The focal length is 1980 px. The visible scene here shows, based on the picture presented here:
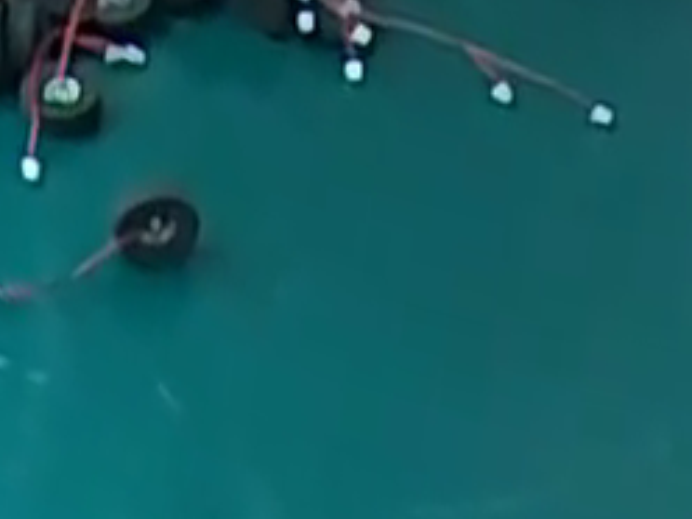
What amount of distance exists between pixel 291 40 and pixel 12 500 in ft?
0.63

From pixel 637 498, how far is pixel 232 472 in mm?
91

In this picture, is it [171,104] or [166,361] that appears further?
[171,104]

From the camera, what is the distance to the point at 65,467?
429 mm

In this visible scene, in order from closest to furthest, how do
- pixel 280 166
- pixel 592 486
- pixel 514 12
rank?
pixel 592 486 < pixel 280 166 < pixel 514 12

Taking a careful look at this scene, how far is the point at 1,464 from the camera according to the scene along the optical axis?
1.399 ft

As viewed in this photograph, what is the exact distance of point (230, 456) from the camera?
442mm

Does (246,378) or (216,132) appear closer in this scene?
(246,378)

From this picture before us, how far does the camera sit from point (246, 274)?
0.49 metres

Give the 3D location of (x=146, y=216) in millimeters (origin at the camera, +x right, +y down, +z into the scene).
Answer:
(-48, -10, 479)

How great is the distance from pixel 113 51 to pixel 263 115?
47 millimetres

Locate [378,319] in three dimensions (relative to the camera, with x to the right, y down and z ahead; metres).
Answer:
(0.008, 0.014, 0.480)

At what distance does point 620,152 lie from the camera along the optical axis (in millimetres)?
540

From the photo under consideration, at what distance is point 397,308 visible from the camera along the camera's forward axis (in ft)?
1.59

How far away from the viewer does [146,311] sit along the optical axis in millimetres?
477

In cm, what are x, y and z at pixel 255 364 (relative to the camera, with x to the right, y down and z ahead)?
(-2.1, 2.4, 46.2)

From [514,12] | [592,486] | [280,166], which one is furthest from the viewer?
[514,12]

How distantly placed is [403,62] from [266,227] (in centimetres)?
8.1

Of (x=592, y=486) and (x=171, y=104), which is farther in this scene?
(x=171, y=104)

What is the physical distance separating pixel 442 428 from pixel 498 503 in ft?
0.07

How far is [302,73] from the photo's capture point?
1.833ft

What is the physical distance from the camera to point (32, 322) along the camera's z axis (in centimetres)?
46.3

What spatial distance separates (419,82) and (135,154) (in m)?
0.09
